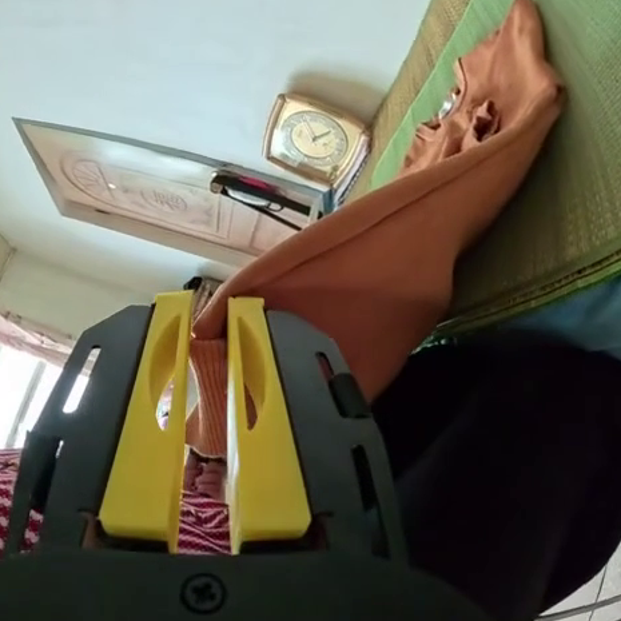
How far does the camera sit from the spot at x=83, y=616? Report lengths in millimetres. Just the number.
35
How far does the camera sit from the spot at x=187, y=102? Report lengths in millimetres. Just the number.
1393
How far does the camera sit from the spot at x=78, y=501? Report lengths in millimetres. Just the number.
53
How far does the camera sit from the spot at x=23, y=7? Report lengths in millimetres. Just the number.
876
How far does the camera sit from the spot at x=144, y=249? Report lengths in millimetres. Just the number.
2714
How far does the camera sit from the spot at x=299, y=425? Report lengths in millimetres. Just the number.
79
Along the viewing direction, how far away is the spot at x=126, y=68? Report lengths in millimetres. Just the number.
1227
